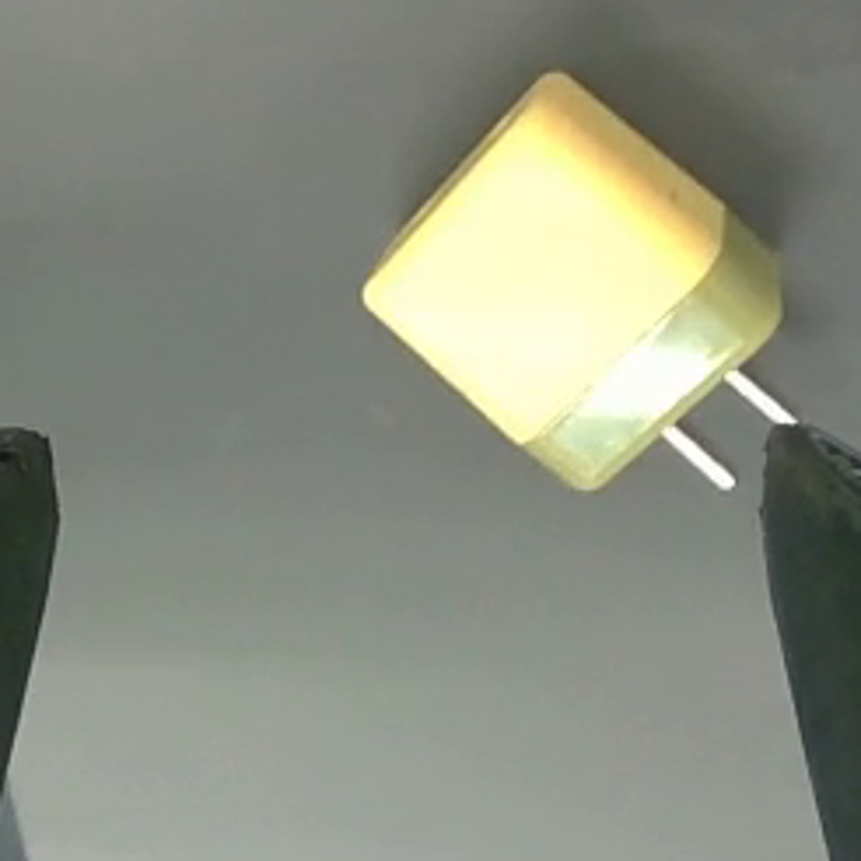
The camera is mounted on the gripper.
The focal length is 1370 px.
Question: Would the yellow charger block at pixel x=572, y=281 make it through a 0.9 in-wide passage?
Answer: Nope

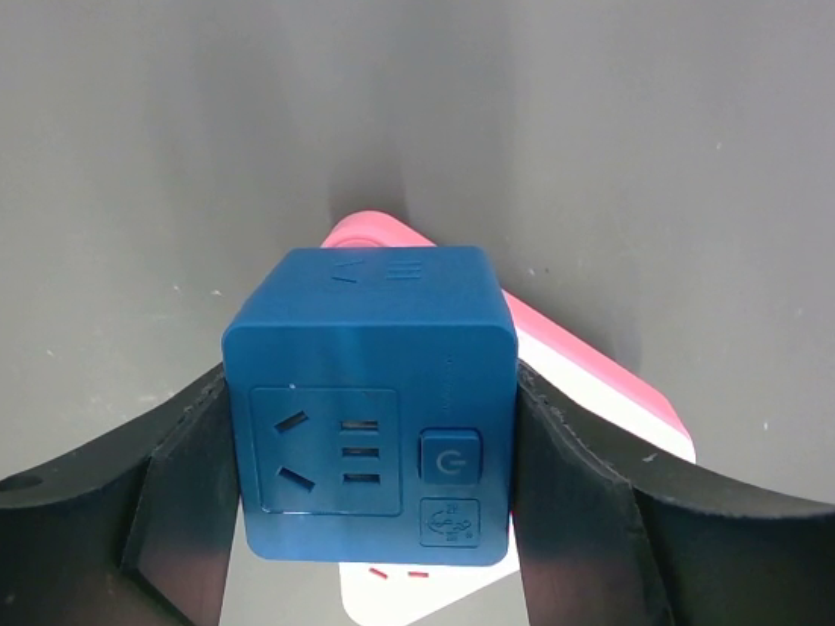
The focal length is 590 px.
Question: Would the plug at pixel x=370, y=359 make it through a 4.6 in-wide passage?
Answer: Yep

